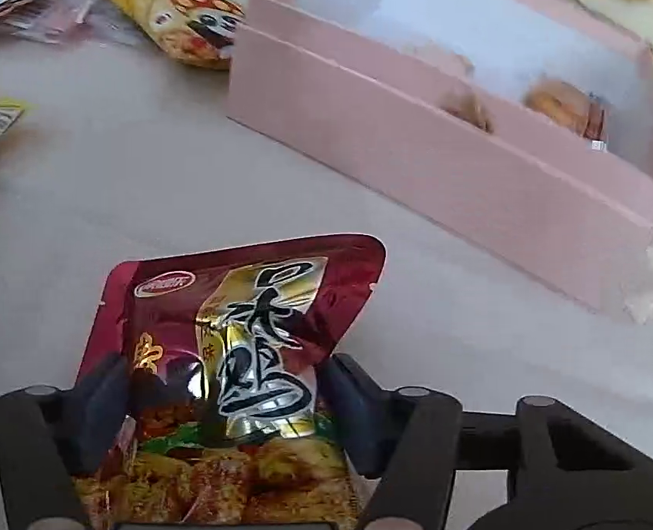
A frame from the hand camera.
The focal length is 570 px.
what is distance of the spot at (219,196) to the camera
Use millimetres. 229 millimetres.
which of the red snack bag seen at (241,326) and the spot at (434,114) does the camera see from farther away The spot at (434,114).
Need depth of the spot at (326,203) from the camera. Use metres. 0.242 metres.
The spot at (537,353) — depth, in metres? 0.215 metres.
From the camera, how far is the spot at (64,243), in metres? 0.194 metres.
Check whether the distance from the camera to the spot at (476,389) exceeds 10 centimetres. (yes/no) Yes.
